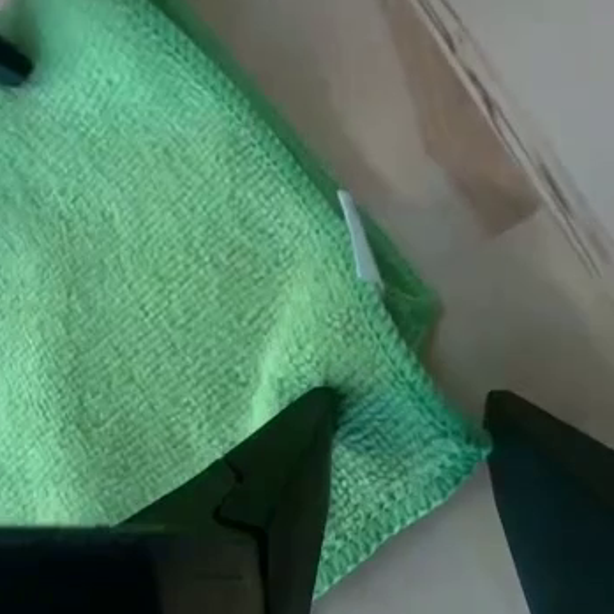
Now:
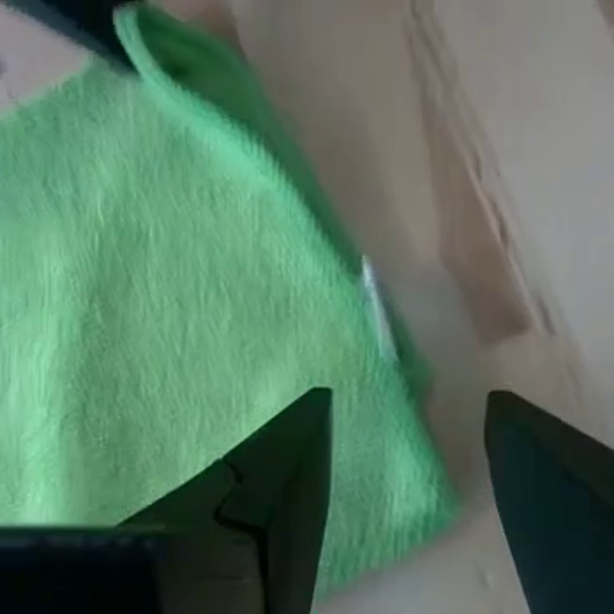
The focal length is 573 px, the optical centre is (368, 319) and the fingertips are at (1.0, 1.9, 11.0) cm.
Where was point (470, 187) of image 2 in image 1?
[443, 60]
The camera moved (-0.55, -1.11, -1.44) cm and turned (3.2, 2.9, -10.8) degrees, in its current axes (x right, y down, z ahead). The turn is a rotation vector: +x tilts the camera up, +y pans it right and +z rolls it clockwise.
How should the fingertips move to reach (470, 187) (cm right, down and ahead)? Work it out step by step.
In image 1: (443, 60)
Lens distortion: small
Without the rotation = (443, 60) rotated by (-3.2, -2.9, 10.8) degrees = (455, 114)
Shift in y = 114 - 187 = -73 px
Pixels from centre = 114 - 319 = -205 px
Depth = (focal length × move down - pixels from centre × move ahead) / shift = (573 × (-1.11) - (-205) × (-1.44)) / (-73) = (-636.03 - 295.2) / (-73) = -931.23 / (-73) = 12.8 cm
Right of the camera = (x - centre x) × depth / focal length = (470 - 368) × 12.8 / 573 = 2.3 cm
Down from the camera = (y - centre y) × depth / focal length = (187 - 319) × 12.8 / 573 = -2.9 cm
From the fingertips = (right, down, depth) - fingertips = (2.3, -2.9, 12.8) - (1.0, 1.9, 11.0) = (1.3, -4.8, 1.8) cm
Would closing now pinch that exact spot? no
